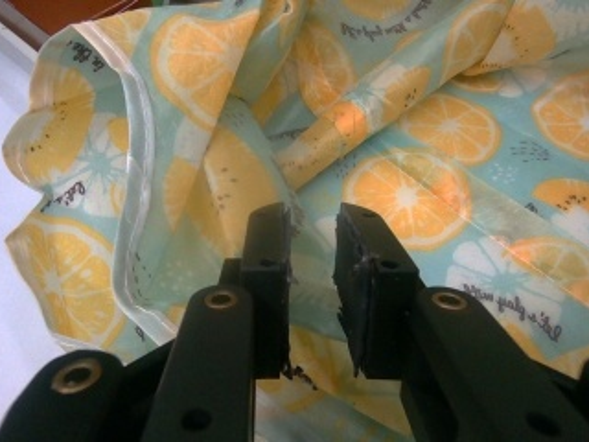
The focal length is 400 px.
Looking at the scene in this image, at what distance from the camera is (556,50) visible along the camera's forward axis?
18.3cm

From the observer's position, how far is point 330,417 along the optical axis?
119 mm

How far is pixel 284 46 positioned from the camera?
0.16m

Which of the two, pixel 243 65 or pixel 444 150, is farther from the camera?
pixel 444 150

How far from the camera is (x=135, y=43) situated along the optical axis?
127mm

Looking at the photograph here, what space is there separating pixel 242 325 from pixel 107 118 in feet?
0.36

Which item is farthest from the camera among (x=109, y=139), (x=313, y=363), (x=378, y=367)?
(x=109, y=139)

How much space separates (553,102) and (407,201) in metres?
0.10

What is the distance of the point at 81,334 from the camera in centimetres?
10.9

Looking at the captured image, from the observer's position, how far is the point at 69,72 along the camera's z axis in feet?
0.41

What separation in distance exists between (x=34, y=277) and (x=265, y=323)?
0.08 meters

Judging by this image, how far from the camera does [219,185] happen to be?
0.423 ft

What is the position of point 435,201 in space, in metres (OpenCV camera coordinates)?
(0.059, -0.008, 0.171)

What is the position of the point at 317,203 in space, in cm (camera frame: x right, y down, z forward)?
(0.9, -0.7, 16.9)

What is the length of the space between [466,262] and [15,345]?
178mm

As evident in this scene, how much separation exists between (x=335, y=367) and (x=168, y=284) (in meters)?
0.06

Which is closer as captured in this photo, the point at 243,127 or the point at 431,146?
the point at 243,127

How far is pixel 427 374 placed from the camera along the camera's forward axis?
0.227 ft

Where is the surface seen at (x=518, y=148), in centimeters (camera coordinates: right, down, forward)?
(10.1, -3.3, 18.7)

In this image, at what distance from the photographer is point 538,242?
0.524 ft

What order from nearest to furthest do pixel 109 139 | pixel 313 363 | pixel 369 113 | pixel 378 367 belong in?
pixel 378 367 → pixel 313 363 → pixel 109 139 → pixel 369 113

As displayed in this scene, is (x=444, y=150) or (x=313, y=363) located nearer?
(x=313, y=363)

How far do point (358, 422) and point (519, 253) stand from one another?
9.7 cm
